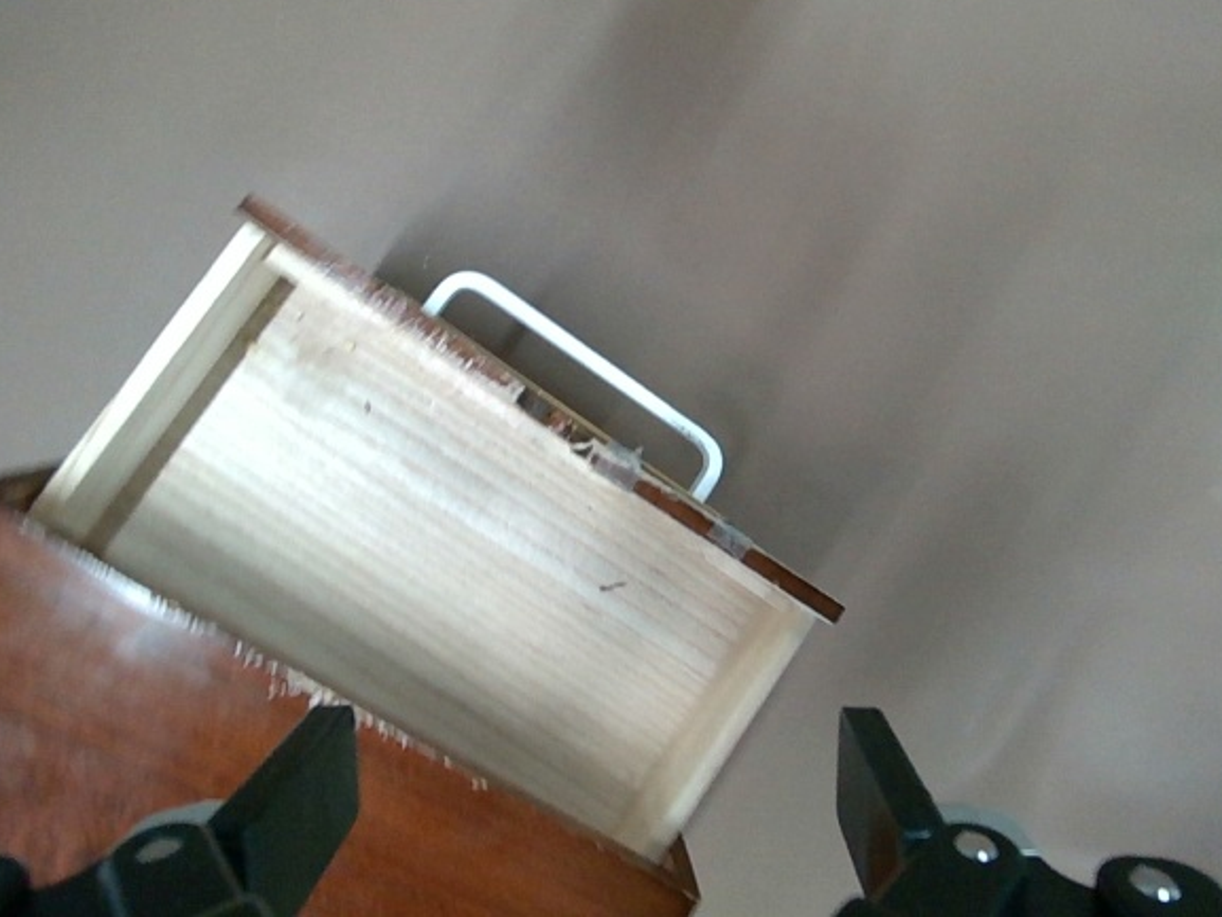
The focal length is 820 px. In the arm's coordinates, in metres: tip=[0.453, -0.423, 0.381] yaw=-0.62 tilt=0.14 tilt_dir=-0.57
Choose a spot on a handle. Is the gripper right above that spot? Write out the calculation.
Handle: pixel (477, 282)
Where the gripper would land: (560, 495)
Offset right in the image ≈ -0.046 m
Offset up in the image ≈ 0.122 m
Image right, in the arm's axes = (cos(yaw), sin(yaw)) = (cos(-0.62), sin(-0.62)) = (0.814, -0.581)
Image up, in the arm's axes = (-sin(yaw), cos(yaw)) = (0.581, 0.814)
Move = offset right · image right + offset up · image up = -0.046 · (0.814, -0.581) + 0.122 · (0.581, 0.814) = (0.033, 0.126) m
New position = tip + move = (0.453, -0.423) + (0.033, 0.126) = (0.486, -0.297) m
Distance to move = √(0.033² + 0.126²) = 0.130 m
Lined up (within 0.02 m)? 0.130 ≥ 0.02, so no
